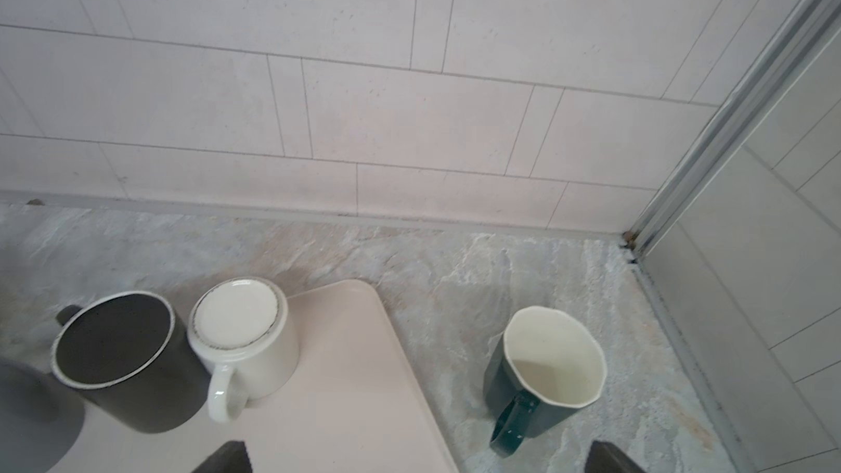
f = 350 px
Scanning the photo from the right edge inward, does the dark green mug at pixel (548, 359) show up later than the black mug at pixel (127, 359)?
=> No
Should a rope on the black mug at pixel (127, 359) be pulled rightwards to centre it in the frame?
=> Yes
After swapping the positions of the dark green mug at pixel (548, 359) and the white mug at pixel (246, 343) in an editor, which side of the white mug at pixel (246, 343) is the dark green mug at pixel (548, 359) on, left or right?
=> Left
